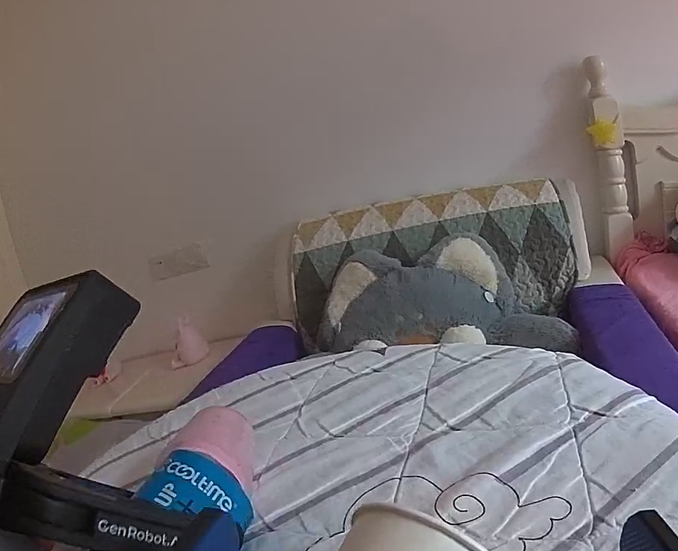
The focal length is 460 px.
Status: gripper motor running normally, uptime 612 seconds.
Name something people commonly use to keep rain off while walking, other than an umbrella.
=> A raincoat
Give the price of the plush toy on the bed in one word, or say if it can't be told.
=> Unknown
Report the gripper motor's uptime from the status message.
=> 612 seconds
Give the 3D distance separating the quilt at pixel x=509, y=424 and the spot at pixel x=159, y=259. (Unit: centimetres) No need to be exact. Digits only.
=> 146
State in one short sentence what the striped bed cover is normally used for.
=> It is normally used to keep someone warm while they sleep.
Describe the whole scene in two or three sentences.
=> A bed with a white and grey striped cover stands against a plain wall, with a large grey plush toy propped at its head. A pink item with a blue label and the rim of a pale cup are in the foreground, next to black gripper equipment. Part of another bed frame with pink bedding is visible on the right.
